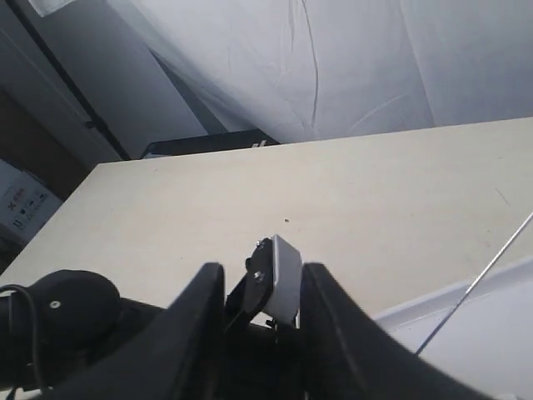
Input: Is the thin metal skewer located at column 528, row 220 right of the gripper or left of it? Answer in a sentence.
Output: The answer is right.
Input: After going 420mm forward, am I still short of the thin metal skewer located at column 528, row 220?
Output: no
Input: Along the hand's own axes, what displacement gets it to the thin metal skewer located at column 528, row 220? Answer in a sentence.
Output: You'd move 289mm right, 123mm down and 301mm forward.
